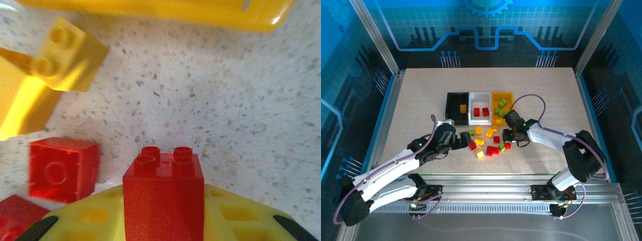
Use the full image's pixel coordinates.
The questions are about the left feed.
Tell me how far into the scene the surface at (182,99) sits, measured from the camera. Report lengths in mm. The surface at (182,99) sits about 115 mm away.
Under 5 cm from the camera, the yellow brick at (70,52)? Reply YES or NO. NO
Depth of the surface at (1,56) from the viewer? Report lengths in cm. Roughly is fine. I'd estimate 9 cm.
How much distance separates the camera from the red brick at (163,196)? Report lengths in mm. Depth: 73 mm.
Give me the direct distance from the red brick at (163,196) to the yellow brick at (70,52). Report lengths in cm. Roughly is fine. 8 cm or so.
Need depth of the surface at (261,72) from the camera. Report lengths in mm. Roughly 107 mm from the viewpoint.
